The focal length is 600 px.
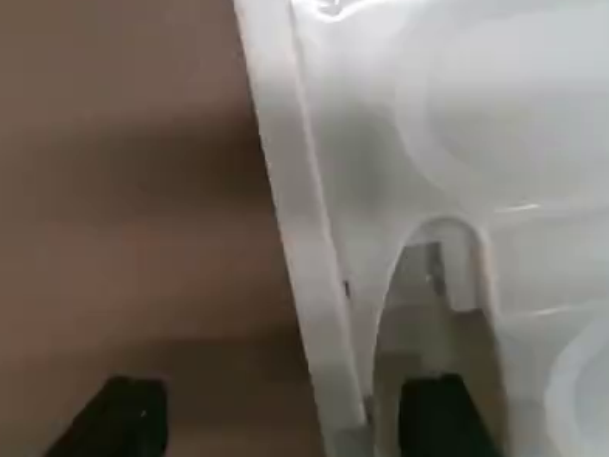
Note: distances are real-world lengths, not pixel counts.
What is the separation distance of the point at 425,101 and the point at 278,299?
7.4 centimetres

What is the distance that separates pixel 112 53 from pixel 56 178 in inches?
1.60

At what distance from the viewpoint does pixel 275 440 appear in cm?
19.3

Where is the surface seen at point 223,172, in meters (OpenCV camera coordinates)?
(-0.023, -0.016, 0.175)

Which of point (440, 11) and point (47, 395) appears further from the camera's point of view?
point (47, 395)

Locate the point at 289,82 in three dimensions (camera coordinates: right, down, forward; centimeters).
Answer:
(-0.3, -3.1, 12.8)

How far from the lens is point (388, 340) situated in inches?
6.51

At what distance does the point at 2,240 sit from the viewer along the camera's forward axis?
18.3 centimetres

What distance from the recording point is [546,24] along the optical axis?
14.2 centimetres

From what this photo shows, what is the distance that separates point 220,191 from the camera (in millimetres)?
176

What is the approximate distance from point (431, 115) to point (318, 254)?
0.05 m

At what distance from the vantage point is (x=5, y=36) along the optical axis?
169mm

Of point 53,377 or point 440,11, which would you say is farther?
point 53,377

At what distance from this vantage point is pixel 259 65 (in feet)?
0.42

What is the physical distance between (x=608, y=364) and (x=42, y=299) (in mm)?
165

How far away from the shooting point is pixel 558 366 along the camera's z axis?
16.1cm

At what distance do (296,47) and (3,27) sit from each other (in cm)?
9.5

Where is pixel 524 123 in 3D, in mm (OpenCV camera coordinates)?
(55, -27, 148)

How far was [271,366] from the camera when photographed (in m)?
0.19

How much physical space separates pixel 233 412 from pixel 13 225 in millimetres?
88
